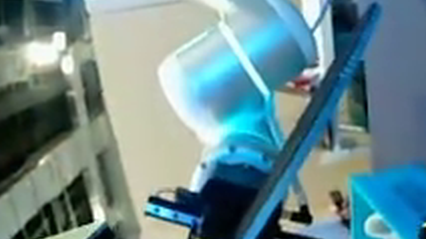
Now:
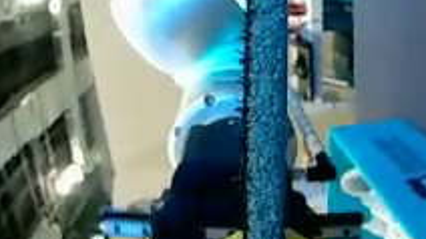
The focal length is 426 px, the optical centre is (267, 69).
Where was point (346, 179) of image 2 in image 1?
[369, 224]
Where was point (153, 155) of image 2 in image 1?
hidden
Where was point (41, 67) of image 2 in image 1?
[56, 127]
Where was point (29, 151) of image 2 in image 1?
[49, 211]
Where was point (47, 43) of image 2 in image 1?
[61, 103]
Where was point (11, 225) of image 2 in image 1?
out of view
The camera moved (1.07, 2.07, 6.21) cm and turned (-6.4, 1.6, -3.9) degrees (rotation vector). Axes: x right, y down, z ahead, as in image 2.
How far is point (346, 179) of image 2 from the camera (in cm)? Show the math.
Match in image 1: (369, 224)
Lens distortion: too large to triangulate
Depth by eye ≈ 64.4 cm
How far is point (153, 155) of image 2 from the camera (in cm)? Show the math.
Match in image 1: hidden, so can't triangulate
Depth by eye ≈ 267.1 cm
